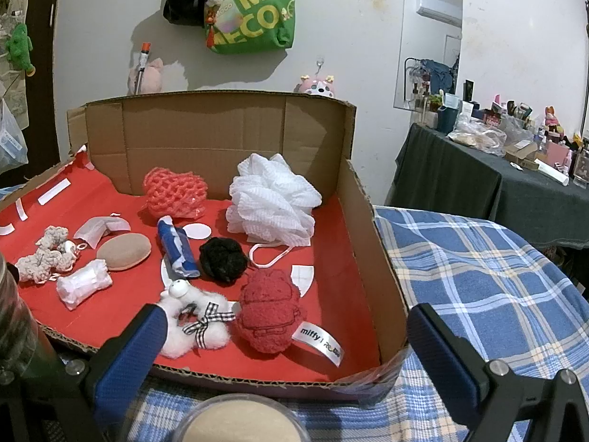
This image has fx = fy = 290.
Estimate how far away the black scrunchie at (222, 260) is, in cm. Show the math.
Actual span ≈ 3.8 cm
Edge pixels: (207, 277), (236, 241)
Span in the image = sqrt((236 - 207)^2 + (277 - 241)^2) = 46 px
Distance from the camera = focal length * actual span / span in the image = 290 * 3.8 / 46 = 24.0 cm
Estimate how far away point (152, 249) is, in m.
0.260
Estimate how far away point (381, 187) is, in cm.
130.4
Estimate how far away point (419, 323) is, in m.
0.094
